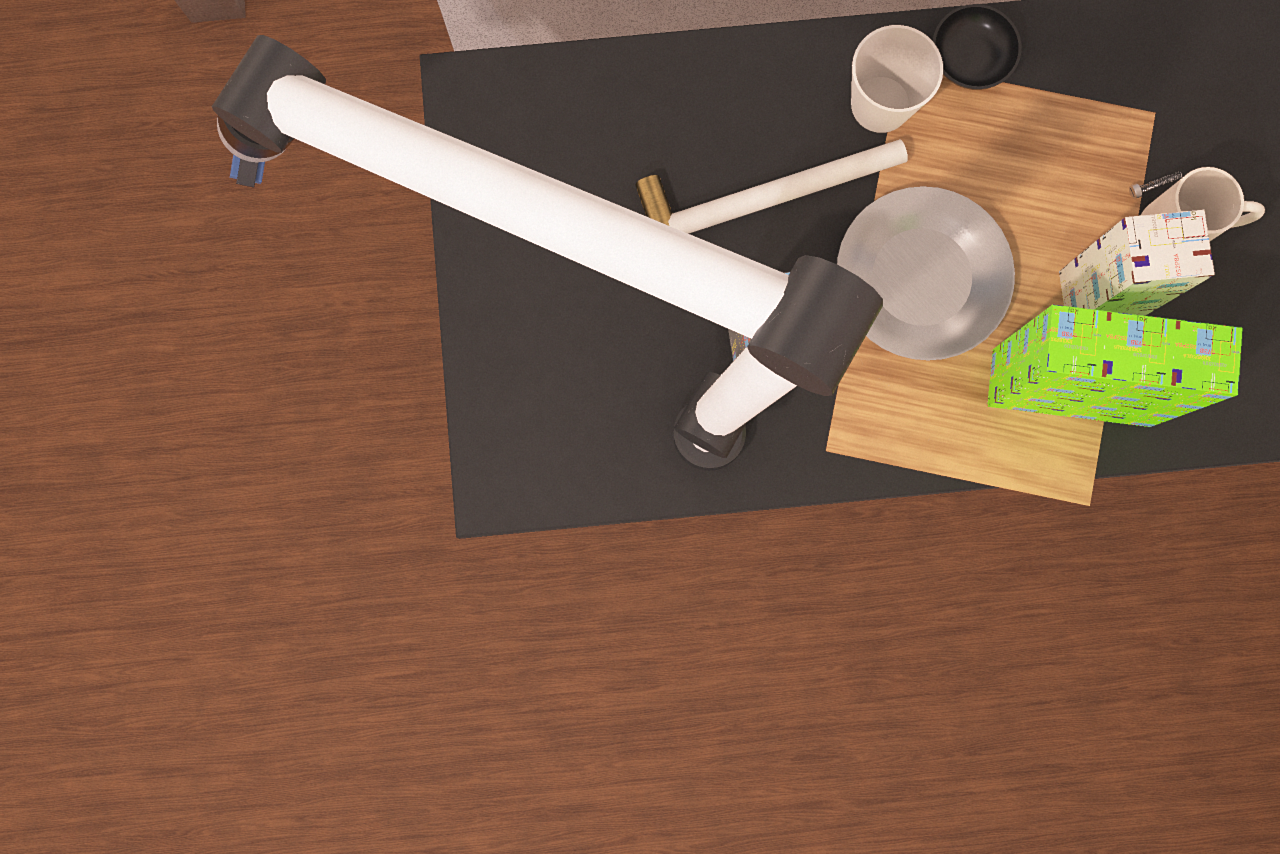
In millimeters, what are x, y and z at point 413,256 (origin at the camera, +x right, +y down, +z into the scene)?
(-393, -296, 2382)

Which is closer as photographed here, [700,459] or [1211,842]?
[700,459]

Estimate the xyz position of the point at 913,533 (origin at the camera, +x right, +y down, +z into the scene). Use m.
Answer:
(0.461, 0.180, 2.317)

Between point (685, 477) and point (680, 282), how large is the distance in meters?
0.62

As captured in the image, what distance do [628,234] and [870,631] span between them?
1.59m

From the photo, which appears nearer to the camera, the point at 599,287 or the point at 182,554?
the point at 599,287

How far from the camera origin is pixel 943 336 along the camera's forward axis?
1.42 m

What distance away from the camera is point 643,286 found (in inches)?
32.43

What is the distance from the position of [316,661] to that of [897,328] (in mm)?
1284

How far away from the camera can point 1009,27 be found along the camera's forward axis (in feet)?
4.76

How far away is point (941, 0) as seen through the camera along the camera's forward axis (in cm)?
194.3

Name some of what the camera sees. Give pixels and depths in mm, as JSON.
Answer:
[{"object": "bowl", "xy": [977, 46], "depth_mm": 1466}, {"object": "hammer", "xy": [768, 190], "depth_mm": 1423}]

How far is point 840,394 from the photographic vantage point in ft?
4.66

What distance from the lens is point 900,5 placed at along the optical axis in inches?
76.65

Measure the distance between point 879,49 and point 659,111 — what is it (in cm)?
23.7

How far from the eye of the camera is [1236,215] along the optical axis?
134.5 cm

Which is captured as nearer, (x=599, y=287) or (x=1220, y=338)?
(x=1220, y=338)

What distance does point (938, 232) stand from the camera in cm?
143.8
